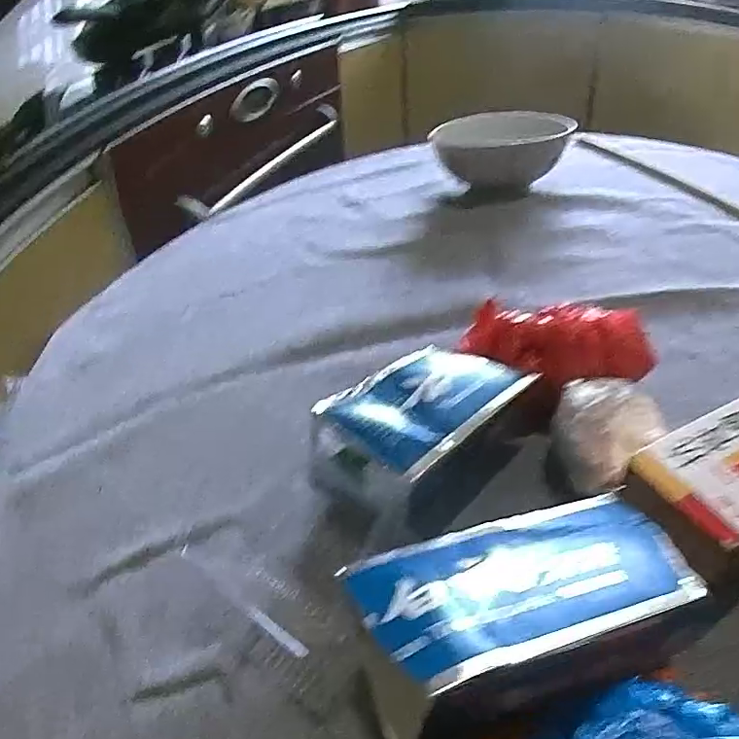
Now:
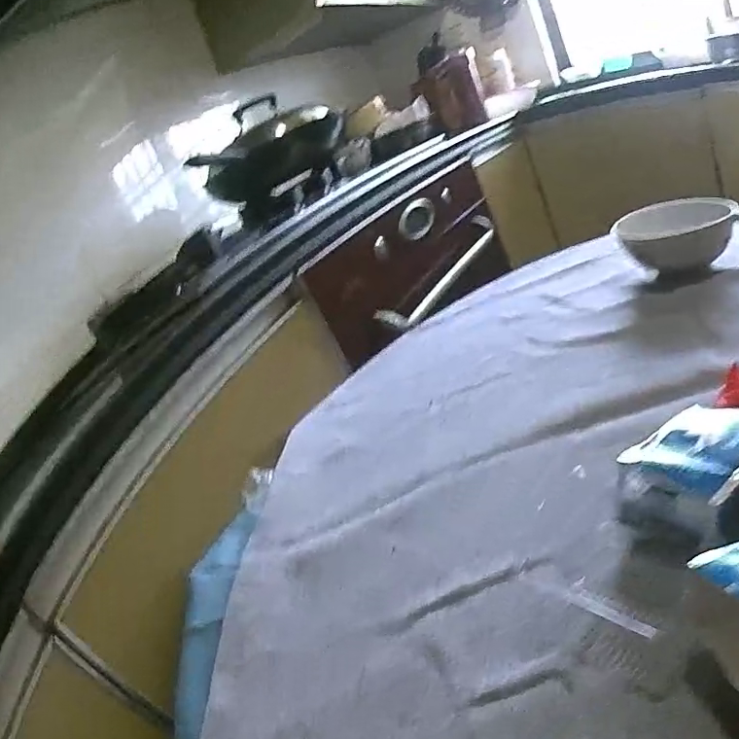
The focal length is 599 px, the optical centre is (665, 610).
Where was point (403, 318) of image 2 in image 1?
[205, 207]
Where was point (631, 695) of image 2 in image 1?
[291, 713]
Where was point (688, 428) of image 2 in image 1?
[410, 375]
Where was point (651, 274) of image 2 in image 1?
[460, 188]
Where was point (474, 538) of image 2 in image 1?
[173, 483]
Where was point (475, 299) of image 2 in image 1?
[278, 194]
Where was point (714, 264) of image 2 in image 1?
[532, 186]
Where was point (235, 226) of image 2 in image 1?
[86, 90]
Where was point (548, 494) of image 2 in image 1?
[258, 436]
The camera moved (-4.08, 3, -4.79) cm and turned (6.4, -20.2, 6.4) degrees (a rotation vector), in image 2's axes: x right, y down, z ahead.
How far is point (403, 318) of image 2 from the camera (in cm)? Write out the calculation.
Same point in image 1: (205, 207)
Lens distortion: too large to triangulate
Estimated depth ≈ 64.8 cm
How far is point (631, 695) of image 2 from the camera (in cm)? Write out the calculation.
Same point in image 1: (291, 713)
Lens distortion: too large to triangulate
Estimated depth ≈ 24.7 cm
